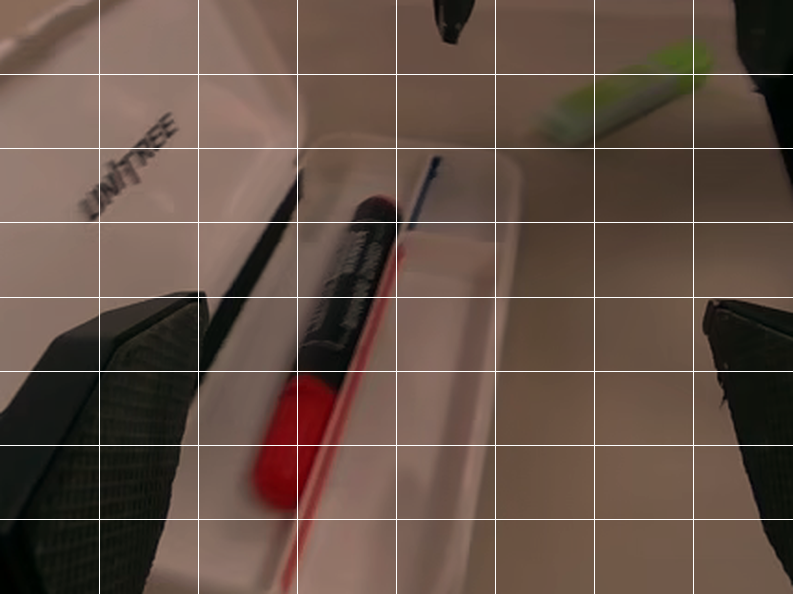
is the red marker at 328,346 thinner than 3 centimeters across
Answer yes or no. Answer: Yes
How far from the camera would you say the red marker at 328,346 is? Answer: 23.1 centimeters
